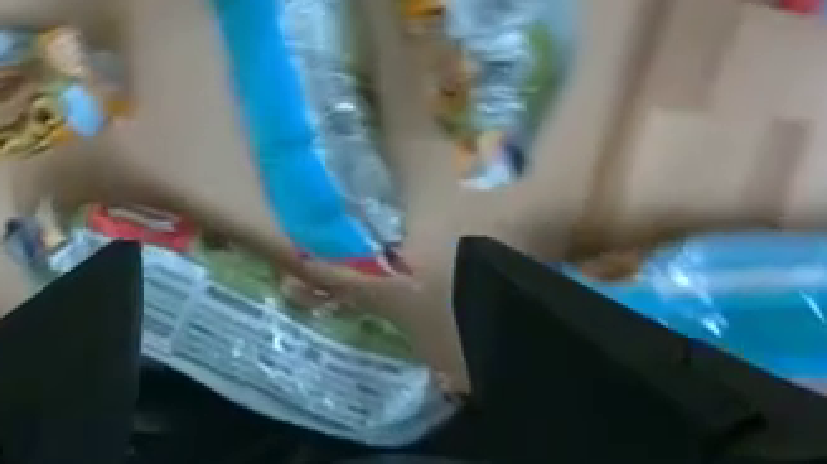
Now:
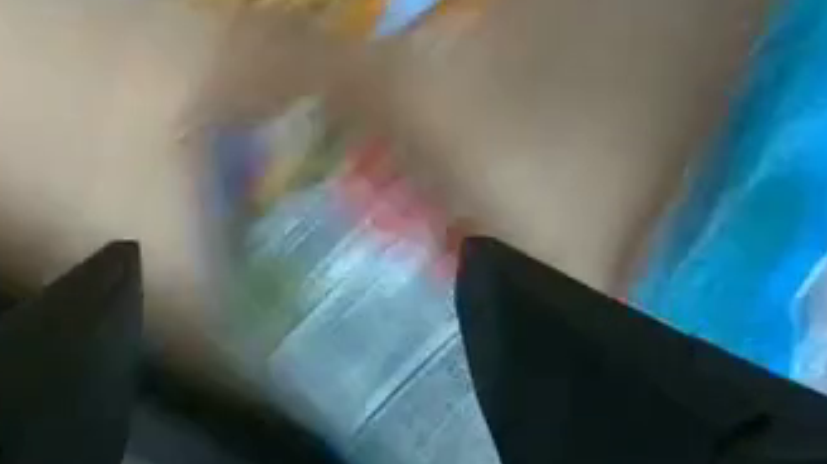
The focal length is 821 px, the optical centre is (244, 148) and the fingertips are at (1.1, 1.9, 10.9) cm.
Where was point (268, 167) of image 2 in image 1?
[44, 236]
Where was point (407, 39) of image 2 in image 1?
[95, 142]
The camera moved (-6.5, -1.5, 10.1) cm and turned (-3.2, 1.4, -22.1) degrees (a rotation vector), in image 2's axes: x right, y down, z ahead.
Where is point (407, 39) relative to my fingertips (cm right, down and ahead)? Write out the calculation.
Same point in image 1: (95, 142)
Lens distortion: small
With the camera's turn undone = (95, 142) rotated by (3.2, -1.4, 22.1) degrees = (96, 37)
Disparity in x = 96 - 407 = -311 px
Pixels from centre = 96 - 244 = -148 px
Depth = (focal length · move right - pixels from centre · move ahead) / disparity = (821 · (-6.5) - (-148) · 10.1) / (-311) = (-5336.5 - (-1494.8)) / (-311) = -3841.7 / (-311) = 12.4 cm
Right of the camera = (x - centre x) · depth / focal length = (407 - 244) · 12.4 / 821 = 2.5 cm
Down from the camera = (y - centre y) · depth / focal length = (39 - 148) · 12.4 / 821 = -1.6 cm
From the fingertips = (right, down, depth) - fingertips = (2.5, -1.6, 12.4) - (1.1, 1.9, 10.9) = (1.4, -3.5, 1.5) cm
Would closing now pinch that exact spot? no
